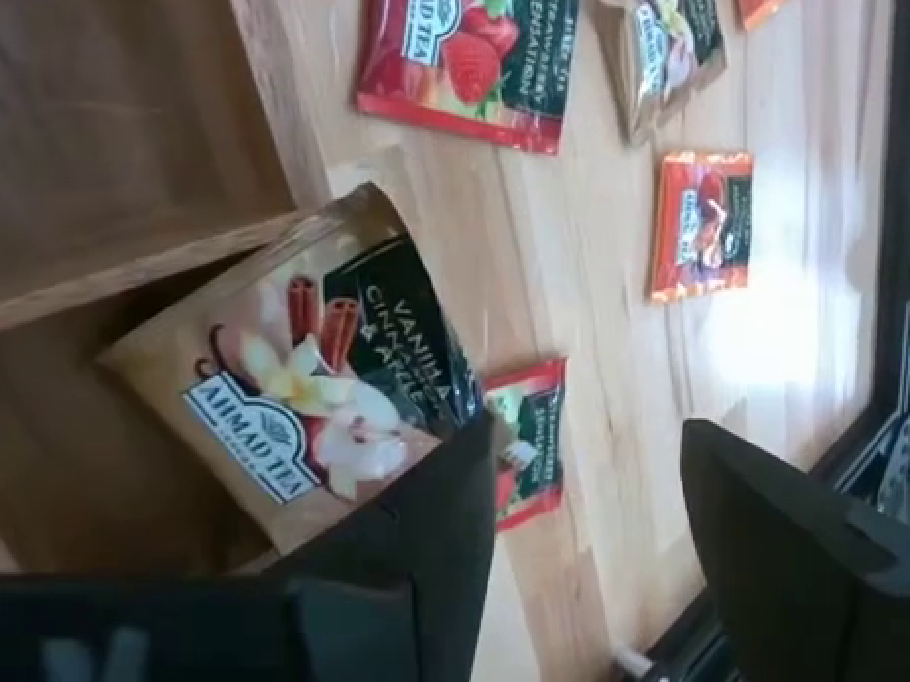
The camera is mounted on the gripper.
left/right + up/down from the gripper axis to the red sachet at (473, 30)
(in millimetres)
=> left: 28mm, then up: 72mm
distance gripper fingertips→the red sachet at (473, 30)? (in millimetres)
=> 137mm
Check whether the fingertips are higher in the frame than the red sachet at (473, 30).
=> no
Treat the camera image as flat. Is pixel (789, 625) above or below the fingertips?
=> below
